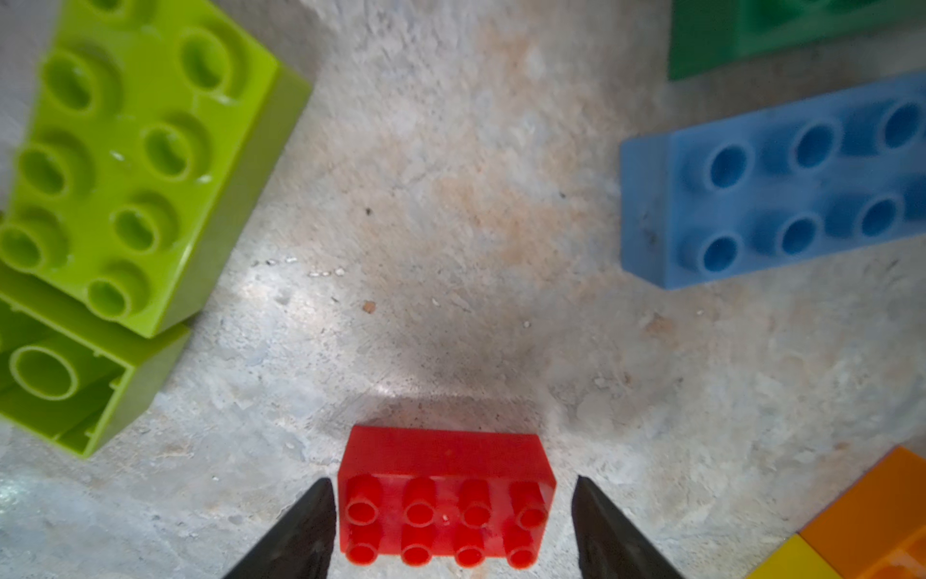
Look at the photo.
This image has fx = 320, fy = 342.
<question>Sweeping your eyes across this photo in one direction, from which side, left or right, should you start so that the blue brick at [789, 184] is seen before the lime brick at [169, 107]?</question>
<answer>Right.</answer>
<question>From the camera's angle, does the yellow lego brick at [792, 558] head right if it's pushed at the lime brick at [169, 107]?</question>
<answer>No.</answer>
<question>Compared with the right side of the image, does the left side show less or more of the yellow lego brick at [792, 558]?</question>
<answer>Less.</answer>
<question>If the lime brick at [169, 107] and the yellow lego brick at [792, 558] were lined up directly in front of the lens without changing how far each is from it, which would stay fully visible, the yellow lego brick at [792, 558] or the lime brick at [169, 107]?</question>
<answer>The lime brick.</answer>
<question>To make 'the blue brick at [789, 184] is ___ the camera than the yellow lego brick at [792, 558]' false, which would you put in the blank, closer to or farther from?</question>
<answer>Farther from.</answer>
